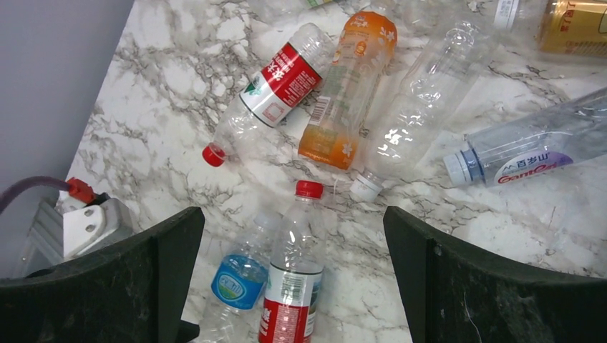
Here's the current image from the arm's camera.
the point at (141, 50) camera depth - 57.6 cm
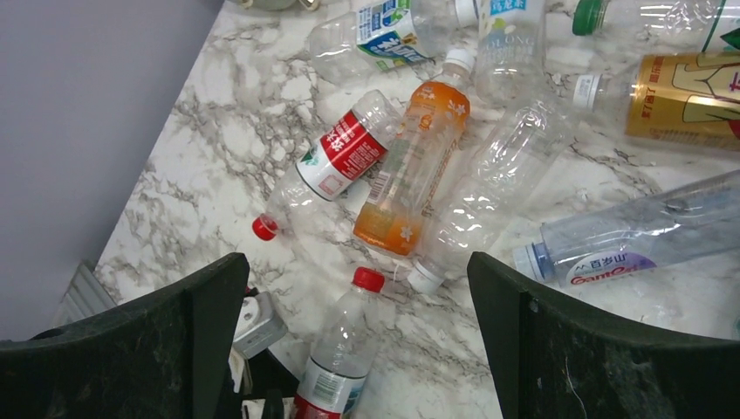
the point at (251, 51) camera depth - 61.0 cm
